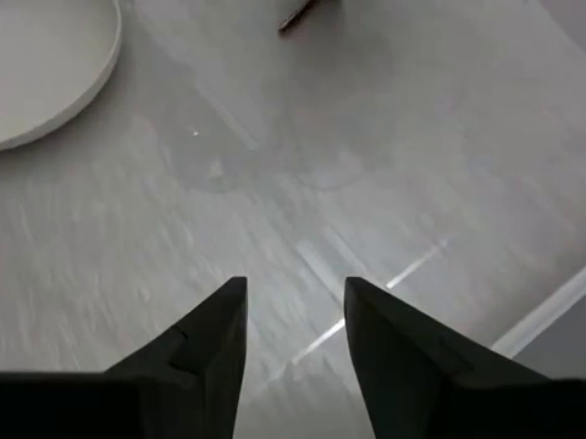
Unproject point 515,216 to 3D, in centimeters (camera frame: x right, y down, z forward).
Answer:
(13.3, -0.2, 24.7)

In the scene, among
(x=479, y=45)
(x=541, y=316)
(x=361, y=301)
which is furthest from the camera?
(x=479, y=45)

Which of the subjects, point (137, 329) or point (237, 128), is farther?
point (237, 128)

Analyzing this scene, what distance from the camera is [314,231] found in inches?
9.86

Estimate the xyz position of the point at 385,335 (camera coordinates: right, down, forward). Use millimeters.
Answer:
(18, 23, 80)

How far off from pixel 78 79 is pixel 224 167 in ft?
0.494

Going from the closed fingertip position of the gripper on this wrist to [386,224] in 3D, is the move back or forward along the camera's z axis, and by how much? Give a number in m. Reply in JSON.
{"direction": "forward", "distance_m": 0.140}

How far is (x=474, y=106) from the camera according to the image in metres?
0.282

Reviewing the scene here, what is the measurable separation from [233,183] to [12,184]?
16.8 cm

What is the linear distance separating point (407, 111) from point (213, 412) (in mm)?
263

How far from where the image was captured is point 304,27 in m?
0.325

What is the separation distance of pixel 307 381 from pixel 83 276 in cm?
15.5

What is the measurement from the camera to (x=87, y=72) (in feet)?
1.006

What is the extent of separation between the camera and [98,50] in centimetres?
31.3

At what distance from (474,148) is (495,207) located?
44mm

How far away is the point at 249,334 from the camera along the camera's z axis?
22.6 centimetres

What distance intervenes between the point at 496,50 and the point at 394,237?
171 mm

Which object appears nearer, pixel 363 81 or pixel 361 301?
pixel 361 301

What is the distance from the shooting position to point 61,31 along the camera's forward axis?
1.082 feet

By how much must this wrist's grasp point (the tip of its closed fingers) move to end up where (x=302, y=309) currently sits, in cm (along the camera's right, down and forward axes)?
(0.3, 3.3, 12.1)

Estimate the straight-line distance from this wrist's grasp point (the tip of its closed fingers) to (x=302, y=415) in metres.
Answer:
0.130

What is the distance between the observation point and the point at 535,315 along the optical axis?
22.0 centimetres

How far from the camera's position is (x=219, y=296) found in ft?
0.289

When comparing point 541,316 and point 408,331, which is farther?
point 541,316

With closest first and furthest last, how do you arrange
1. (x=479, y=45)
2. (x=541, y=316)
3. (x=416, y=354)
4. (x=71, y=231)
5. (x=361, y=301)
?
(x=416, y=354), (x=361, y=301), (x=541, y=316), (x=71, y=231), (x=479, y=45)

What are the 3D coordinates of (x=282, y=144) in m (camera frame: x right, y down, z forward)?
(-0.008, -0.053, 0.278)

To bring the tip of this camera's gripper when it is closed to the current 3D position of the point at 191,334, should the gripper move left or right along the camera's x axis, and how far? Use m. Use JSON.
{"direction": "left", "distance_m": 0.019}
